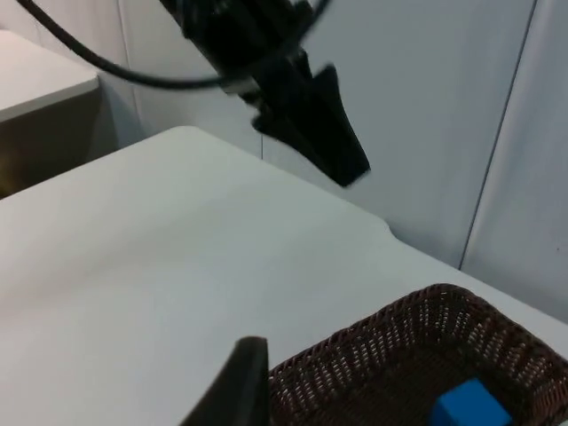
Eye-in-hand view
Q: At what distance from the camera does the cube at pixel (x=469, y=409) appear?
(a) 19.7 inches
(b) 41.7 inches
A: a
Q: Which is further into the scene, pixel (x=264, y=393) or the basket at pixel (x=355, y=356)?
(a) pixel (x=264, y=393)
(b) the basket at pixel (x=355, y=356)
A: b
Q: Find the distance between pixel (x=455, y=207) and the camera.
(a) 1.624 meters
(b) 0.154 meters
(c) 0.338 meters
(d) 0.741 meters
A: d
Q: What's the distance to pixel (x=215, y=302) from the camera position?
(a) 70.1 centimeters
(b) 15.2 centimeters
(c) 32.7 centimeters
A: a
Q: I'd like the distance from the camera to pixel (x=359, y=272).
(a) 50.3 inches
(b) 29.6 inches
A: b
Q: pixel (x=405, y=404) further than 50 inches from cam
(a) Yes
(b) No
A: b
